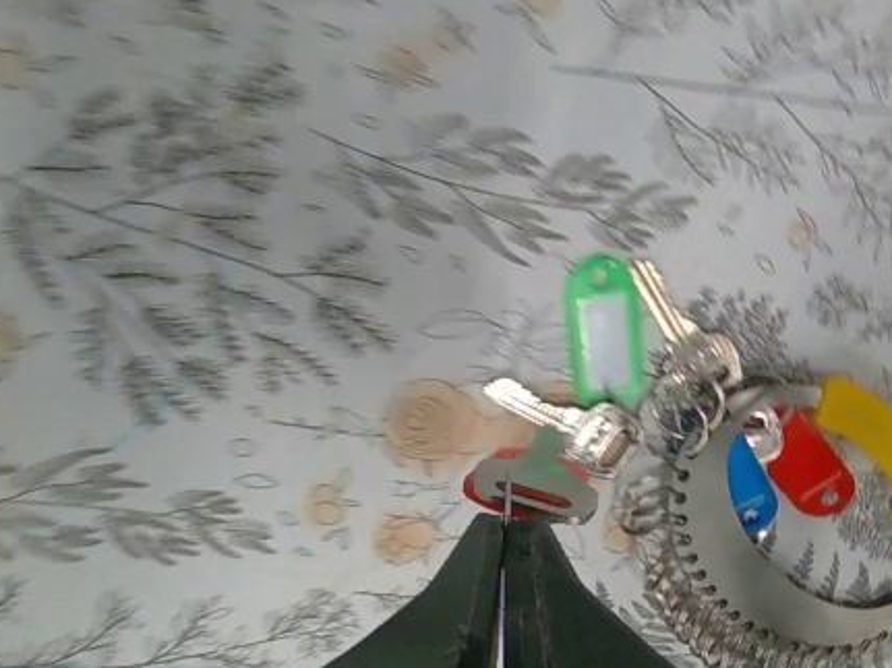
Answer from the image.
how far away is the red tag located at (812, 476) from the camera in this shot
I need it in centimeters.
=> Around 27.4 cm.
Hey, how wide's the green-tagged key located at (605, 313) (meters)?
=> Around 0.024 m.
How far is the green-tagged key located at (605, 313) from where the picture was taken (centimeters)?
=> Around 24.6 cm.
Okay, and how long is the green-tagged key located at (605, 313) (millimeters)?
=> Around 46 mm.
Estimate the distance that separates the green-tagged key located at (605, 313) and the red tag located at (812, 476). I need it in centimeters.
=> Around 9.4 cm.
